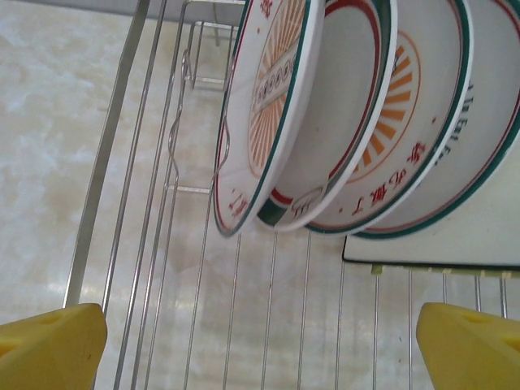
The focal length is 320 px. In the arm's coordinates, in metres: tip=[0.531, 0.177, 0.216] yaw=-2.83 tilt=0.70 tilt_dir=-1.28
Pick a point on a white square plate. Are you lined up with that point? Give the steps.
White square plate: pixel (431, 240)
Where the gripper would land if it went straight down: (256, 293)
Offset right in the picture: about 0.113 m
Offset up in the picture: about 0.036 m
Picture right, in the arm's axes = (cos(yaw), sin(yaw)) = (cos(-2.83), sin(-2.83)) = (-0.952, -0.307)
Picture up, in the arm's axes = (-sin(yaw), cos(yaw)) = (0.307, -0.952)
Move = offset right * picture right + offset up * picture up = 0.113 * (-0.952, -0.307) + 0.036 * (0.307, -0.952) = (-0.097, -0.069) m
Goal = tip + move = (0.531, 0.177) + (-0.097, -0.069) = (0.434, 0.108) m
Length of the move = sqrt((-0.097)^2 + (-0.069)^2) = 0.119 m
Lined up (within 0.02 m)? 0.119 >= 0.02, so no
